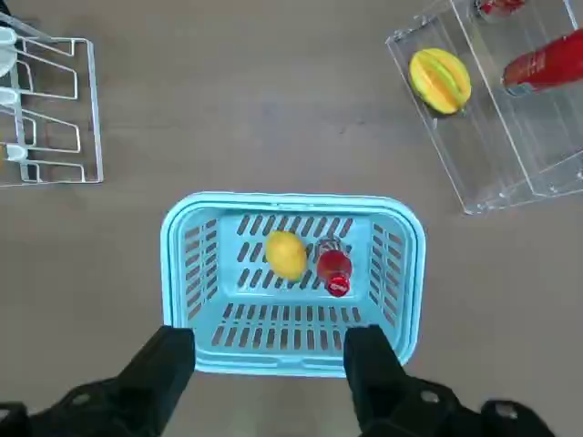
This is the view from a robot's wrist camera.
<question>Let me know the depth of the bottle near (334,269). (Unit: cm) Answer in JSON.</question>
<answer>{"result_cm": 45}</answer>
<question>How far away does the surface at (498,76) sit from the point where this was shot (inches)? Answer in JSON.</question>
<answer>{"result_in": 22}</answer>
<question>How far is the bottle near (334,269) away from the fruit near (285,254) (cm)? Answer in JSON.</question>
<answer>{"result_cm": 12}</answer>
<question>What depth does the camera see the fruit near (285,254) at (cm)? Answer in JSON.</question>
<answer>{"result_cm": 55}</answer>
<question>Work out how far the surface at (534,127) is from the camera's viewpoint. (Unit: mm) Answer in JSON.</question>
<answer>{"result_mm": 567}</answer>
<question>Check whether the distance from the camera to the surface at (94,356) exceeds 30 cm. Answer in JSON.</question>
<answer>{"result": true}</answer>
